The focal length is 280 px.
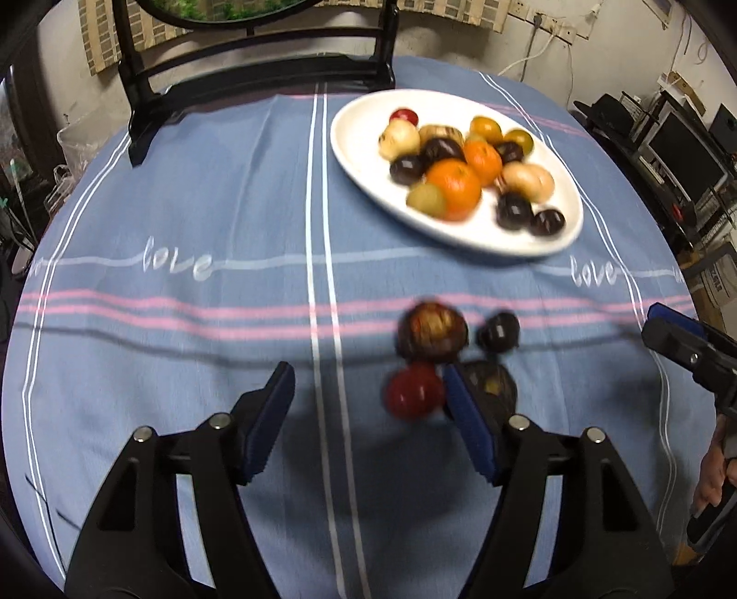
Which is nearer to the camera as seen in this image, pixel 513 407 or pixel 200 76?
pixel 513 407

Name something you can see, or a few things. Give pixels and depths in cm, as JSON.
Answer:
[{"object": "tablecloth", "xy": [184, 221], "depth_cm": 19.5}]

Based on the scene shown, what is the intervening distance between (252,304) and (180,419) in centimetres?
8.9

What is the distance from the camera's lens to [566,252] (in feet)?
0.714

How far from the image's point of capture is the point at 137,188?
0.214 m

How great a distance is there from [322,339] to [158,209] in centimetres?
19.8

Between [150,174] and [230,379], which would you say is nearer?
[230,379]

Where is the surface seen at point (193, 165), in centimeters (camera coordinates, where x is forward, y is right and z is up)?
(22.9, -17.9, 13.1)

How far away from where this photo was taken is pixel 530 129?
12.07 inches

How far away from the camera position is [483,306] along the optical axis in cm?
18.7

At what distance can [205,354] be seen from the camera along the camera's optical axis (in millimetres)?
151

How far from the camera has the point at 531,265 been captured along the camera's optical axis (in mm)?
207

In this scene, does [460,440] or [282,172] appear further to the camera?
[282,172]

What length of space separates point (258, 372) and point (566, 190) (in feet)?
1.069

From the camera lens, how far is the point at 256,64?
10.00 inches

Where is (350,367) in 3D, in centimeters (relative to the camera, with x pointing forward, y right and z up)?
(16.1, -1.0, -4.4)

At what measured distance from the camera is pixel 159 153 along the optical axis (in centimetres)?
24.4

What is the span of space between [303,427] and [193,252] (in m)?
0.149
